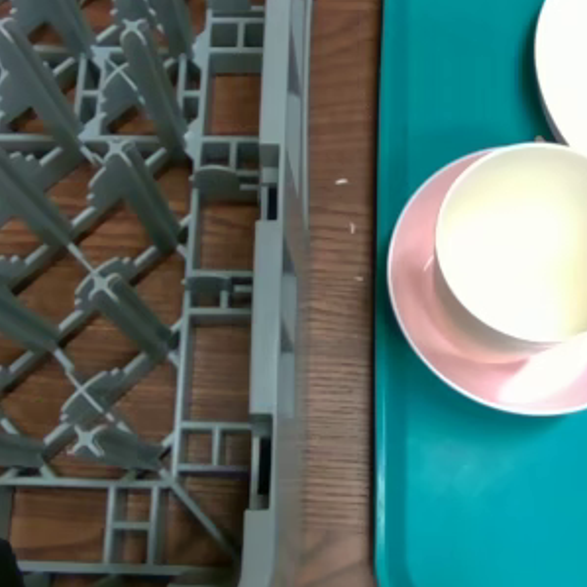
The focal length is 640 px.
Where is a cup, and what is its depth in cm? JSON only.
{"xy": [542, 226], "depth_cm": 23.7}
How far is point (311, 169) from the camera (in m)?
0.332
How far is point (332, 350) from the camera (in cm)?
30.8
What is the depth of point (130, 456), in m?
0.239
